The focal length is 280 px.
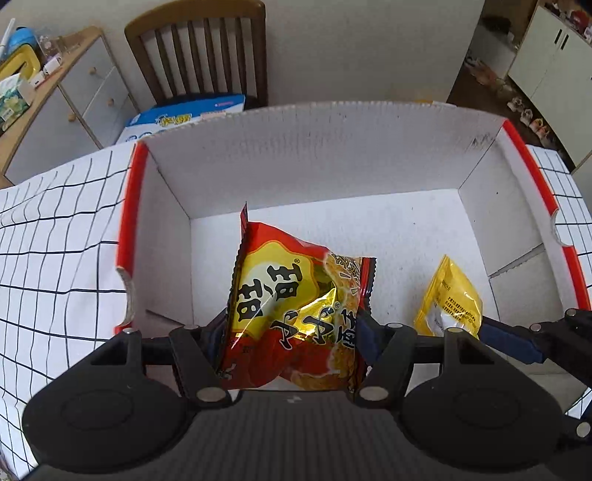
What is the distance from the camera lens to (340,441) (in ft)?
0.146

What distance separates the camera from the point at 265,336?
122mm

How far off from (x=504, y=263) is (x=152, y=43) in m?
1.006

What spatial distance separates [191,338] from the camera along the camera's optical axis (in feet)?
0.291

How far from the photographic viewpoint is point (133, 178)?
137mm

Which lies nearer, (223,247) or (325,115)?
(325,115)

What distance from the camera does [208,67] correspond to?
0.734m

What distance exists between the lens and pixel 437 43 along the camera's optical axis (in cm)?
70.3

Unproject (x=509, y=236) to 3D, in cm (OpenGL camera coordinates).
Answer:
(18.4, 0.9, -18.2)

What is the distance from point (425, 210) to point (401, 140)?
88 millimetres

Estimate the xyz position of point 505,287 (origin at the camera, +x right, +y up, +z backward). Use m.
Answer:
(0.188, -0.036, -0.191)

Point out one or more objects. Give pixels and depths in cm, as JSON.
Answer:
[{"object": "checked tabletop", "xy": [55, 222], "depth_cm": 24.7}, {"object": "white box", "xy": [333, 159], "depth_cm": 19.6}]

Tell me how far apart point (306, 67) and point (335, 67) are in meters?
0.104

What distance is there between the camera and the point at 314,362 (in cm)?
12.3

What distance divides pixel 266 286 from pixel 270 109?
0.103 metres

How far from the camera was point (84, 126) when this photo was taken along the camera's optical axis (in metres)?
0.536

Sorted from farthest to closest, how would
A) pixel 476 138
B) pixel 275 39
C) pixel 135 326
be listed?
pixel 275 39
pixel 476 138
pixel 135 326

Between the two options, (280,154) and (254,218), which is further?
(254,218)
